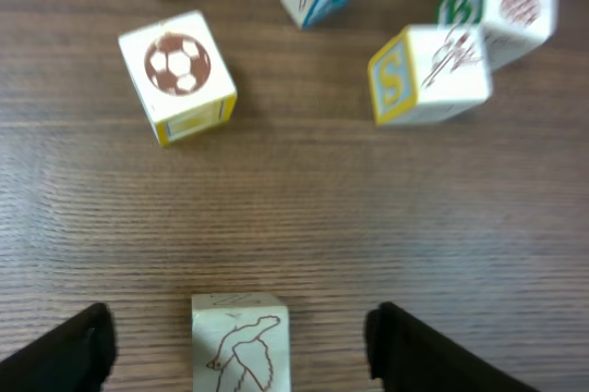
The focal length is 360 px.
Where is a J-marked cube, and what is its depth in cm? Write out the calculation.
Position in the image: (181, 77)
Edge pixels: (158, 23), (203, 129)
Apparent span = sqrt((203 - 158)**2 + (129 - 23)**2) = 115 px
Physical span ~ 3.9 cm
Distance from the camera = focal length * physical span / apparent span = 360 * 3.9 / 115 = 12.2 cm
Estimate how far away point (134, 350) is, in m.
0.131
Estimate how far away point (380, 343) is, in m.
0.095
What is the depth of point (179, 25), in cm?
11.6
